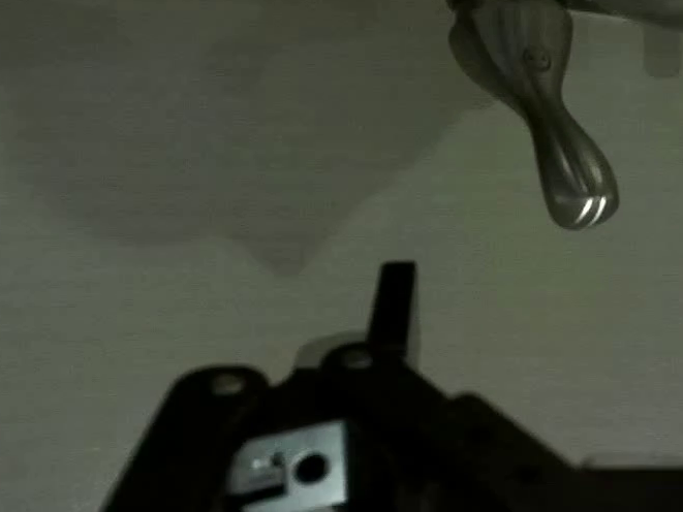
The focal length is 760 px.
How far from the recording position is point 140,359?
0.38 meters

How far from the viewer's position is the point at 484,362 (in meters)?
0.40

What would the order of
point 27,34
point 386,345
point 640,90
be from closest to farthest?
point 386,345, point 27,34, point 640,90

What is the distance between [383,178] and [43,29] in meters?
0.17

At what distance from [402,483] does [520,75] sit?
203 millimetres

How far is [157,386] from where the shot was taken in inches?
14.85

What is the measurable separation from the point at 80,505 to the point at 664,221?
33.2cm

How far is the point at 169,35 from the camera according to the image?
37.4 cm

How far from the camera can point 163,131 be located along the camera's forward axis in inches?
14.79

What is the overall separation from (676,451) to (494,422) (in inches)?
14.91

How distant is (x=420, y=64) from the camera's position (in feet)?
1.28

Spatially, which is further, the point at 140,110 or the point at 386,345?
the point at 140,110

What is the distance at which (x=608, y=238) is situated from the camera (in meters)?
0.41

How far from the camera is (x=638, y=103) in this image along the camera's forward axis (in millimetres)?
412

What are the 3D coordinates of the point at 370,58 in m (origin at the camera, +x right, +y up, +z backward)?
(0.015, 0.102, -0.388)

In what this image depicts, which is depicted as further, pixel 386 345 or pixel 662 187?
pixel 662 187

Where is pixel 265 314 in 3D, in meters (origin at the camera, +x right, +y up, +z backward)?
(-0.036, -0.028, -0.384)

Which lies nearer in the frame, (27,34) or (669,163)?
(27,34)

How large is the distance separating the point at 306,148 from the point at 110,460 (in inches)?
6.74

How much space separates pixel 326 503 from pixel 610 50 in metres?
0.36

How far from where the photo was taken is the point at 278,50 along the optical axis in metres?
0.38

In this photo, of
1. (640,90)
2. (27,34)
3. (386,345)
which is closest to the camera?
(386,345)

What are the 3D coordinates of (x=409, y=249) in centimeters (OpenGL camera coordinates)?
(3.6, 0.4, -39.4)
